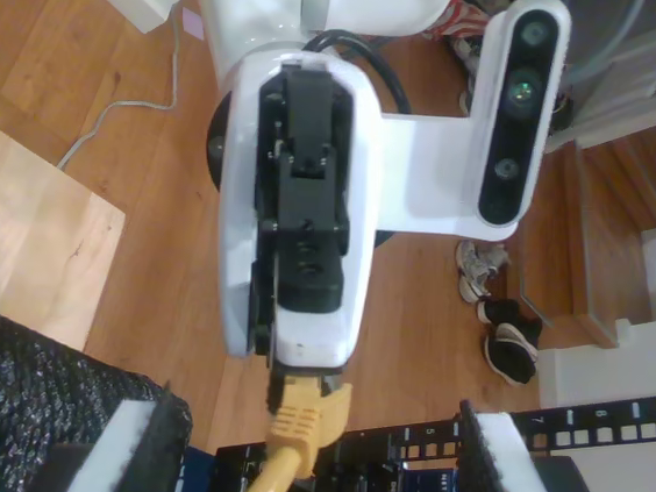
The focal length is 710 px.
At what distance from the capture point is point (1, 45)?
62.08 inches

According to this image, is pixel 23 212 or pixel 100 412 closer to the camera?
pixel 100 412

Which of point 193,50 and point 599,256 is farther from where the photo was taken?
point 599,256

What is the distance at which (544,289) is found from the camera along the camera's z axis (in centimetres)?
298.0

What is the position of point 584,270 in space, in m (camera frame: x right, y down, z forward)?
(1.069, 0.102, 2.986)

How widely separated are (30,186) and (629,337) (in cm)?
289.4

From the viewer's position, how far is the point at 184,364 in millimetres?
1753

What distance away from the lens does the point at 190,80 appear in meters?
2.04

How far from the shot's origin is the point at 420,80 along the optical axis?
3124 mm

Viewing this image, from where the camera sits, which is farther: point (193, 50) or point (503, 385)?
point (503, 385)

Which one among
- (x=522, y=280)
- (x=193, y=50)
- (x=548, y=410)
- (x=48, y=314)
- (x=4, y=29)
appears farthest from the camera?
(x=522, y=280)

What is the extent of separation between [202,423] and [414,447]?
1277 mm

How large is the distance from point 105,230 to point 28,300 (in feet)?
0.38

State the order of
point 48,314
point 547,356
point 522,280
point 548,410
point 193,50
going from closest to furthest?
1. point 548,410
2. point 48,314
3. point 193,50
4. point 522,280
5. point 547,356

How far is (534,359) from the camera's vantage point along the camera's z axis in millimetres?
2993

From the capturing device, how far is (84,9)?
5.888 feet

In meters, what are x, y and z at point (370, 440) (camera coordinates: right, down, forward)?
(0.035, 0.159, 0.581)

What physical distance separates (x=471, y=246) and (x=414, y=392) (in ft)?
2.65

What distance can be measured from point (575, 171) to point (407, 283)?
1196mm

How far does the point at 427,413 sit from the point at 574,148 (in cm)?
160.5

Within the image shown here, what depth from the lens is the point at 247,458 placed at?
68.7cm

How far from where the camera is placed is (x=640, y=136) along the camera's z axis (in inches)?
146.96

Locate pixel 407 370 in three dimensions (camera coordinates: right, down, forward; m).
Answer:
(0.277, 0.433, 2.463)
